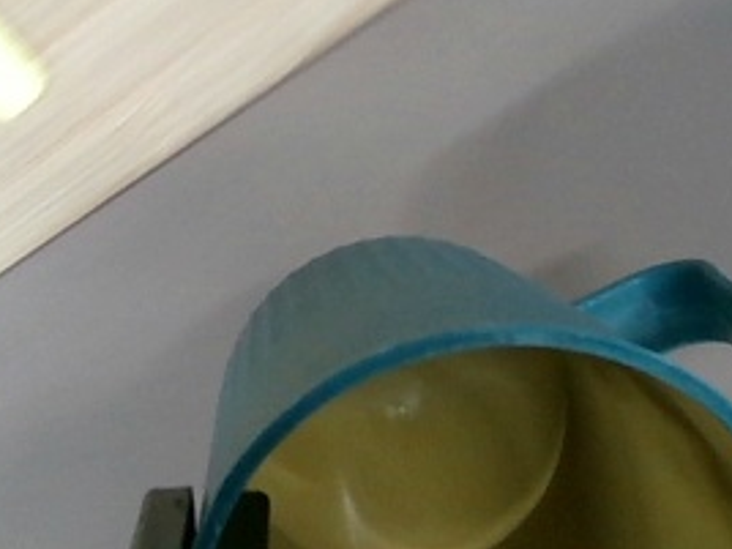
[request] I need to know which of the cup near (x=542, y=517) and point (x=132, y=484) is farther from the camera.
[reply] point (x=132, y=484)
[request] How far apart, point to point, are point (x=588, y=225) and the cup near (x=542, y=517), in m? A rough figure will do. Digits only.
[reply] 0.09
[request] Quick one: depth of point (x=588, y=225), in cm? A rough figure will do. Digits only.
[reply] 29
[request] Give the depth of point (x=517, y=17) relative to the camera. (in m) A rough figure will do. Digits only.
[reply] 0.27
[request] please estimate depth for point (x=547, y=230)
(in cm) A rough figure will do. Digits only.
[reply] 29
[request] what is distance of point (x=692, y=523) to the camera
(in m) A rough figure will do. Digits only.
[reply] 0.18
